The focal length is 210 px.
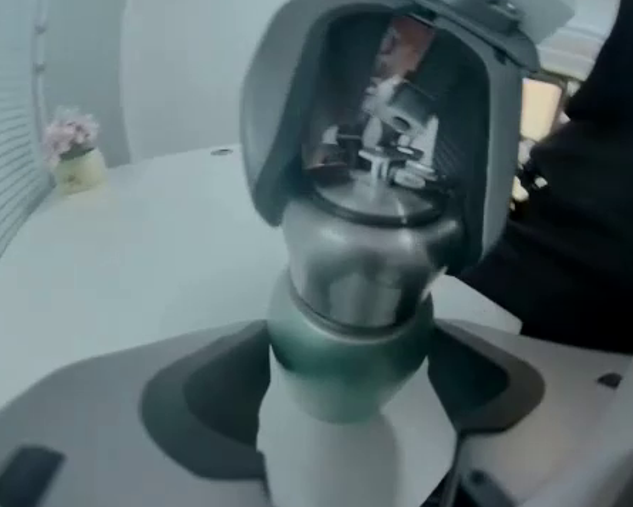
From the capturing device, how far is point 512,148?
1.92 inches

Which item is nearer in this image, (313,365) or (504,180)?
(504,180)

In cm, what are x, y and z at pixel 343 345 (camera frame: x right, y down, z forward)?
(0.9, 3.1, 7.1)

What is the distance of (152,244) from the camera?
10.04 inches

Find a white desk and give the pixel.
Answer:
[105,254]

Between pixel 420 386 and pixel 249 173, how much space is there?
0.587 ft

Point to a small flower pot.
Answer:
(74,154)

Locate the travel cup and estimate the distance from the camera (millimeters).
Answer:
[349,348], 71 millimeters

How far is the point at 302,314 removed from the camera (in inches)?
2.93

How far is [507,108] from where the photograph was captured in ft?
0.15

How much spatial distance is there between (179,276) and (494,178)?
27.0cm

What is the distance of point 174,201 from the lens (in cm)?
33.7

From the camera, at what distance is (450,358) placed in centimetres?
6.9

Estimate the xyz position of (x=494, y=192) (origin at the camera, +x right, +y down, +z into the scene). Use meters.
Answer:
(0.054, -0.017, 0.051)

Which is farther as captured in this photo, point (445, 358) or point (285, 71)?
point (445, 358)

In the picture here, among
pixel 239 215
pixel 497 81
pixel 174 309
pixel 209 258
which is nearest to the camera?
pixel 497 81

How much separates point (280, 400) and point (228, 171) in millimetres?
445

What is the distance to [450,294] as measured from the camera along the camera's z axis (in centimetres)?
20.2

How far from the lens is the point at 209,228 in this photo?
28.5 centimetres

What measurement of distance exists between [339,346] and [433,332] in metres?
0.04
